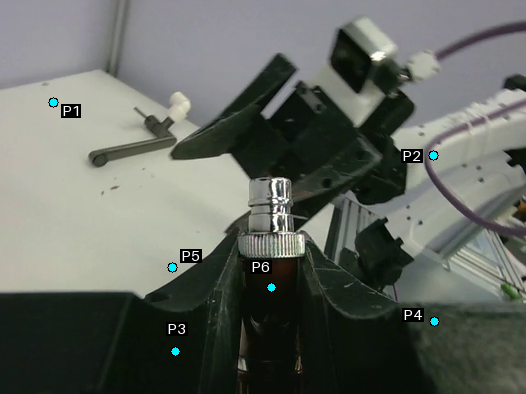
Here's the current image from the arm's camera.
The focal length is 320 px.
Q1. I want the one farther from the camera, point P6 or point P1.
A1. Point P1

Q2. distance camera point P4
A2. 3.2 centimeters

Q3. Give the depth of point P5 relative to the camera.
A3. 48.0 centimeters

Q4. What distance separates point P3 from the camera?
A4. 5.2 centimeters

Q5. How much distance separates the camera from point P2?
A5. 37.8 centimeters

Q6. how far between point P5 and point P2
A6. 38.7 centimeters

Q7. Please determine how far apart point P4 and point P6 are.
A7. 8.1 centimeters

